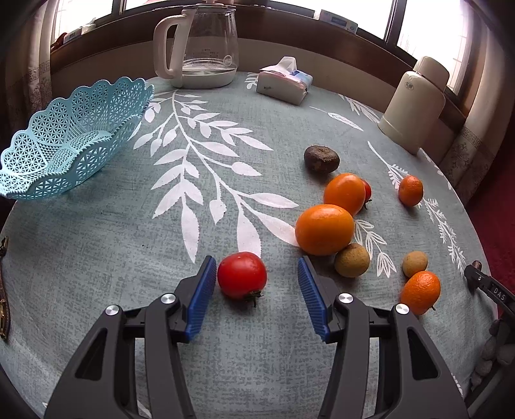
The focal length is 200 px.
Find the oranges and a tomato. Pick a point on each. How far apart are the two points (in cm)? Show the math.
Oranges: pixel (324, 229), depth: about 12.4 cm
Tomato: pixel (241, 275), depth: about 10.2 cm
Offset across the image: about 5.7 cm
Depth offset = 12.4 - 10.2 = 2.2 cm
Total distance = sqrt(offset across the image^2 + depth offset^2) = sqrt(5.7^2 + 2.2^2) = 6.1 cm
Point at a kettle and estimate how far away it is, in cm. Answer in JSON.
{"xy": [206, 48], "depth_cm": 28.0}
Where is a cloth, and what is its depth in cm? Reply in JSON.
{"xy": [128, 258], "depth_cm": 11.3}
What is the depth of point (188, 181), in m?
0.17
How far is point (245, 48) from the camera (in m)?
0.43
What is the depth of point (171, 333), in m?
0.06
